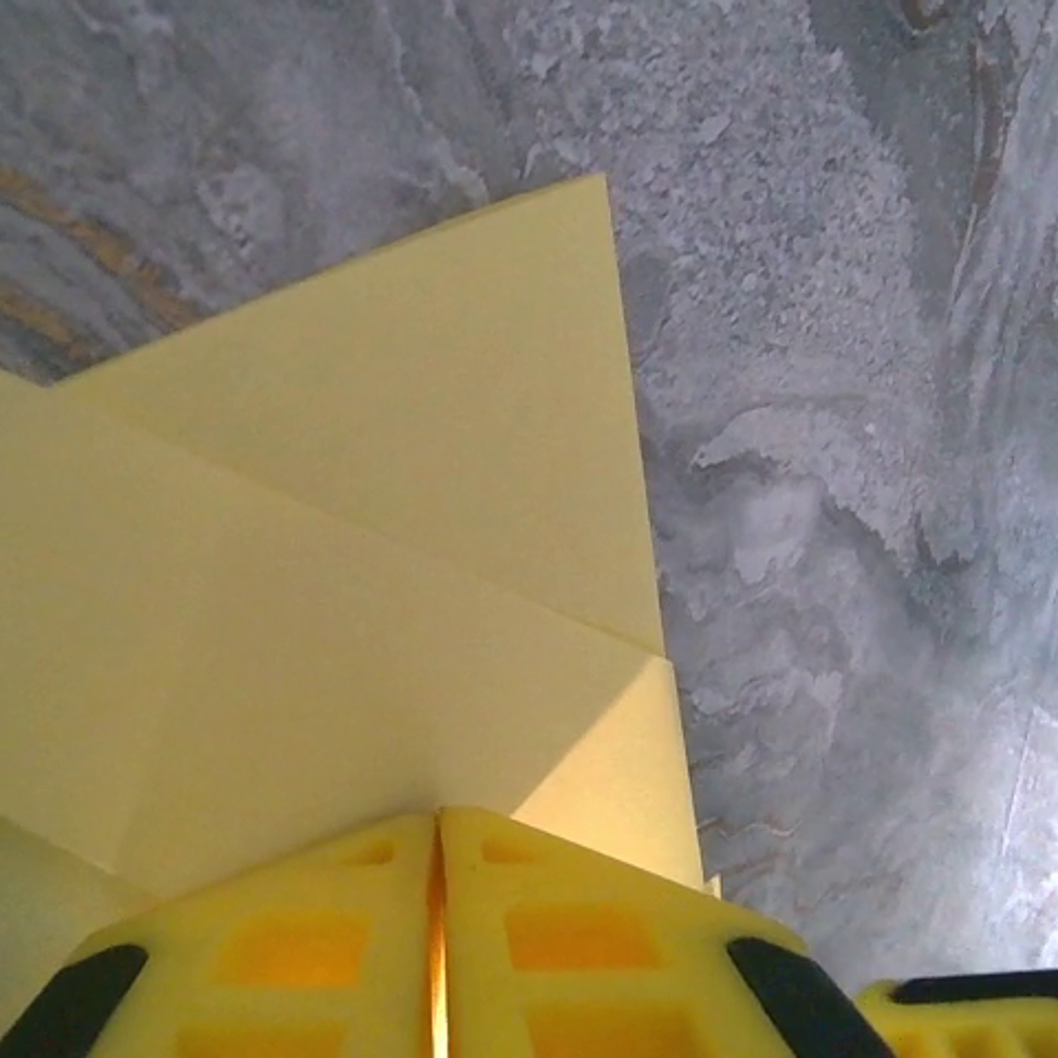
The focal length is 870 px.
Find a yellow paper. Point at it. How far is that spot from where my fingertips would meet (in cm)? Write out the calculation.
Where the fingertips would meet: at (428, 855), depth ≈ 9.3 cm
Yellow paper: at (188, 673), depth ≈ 6.8 cm
Forward = object depth - fingertip depth = 6.8 - 9.3 = -2.5 cm
Right of the fingertips ≈ -1.9 cm
Down from the fingertips ≈ -2.4 cm
Straight-line distance = √(forward² + right² + down²) = √((-2.5)² + (-1.9)² + (-2.4)²) = 4.0 cm
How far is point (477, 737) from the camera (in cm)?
9.1
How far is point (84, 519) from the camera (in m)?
0.061
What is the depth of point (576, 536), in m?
0.096
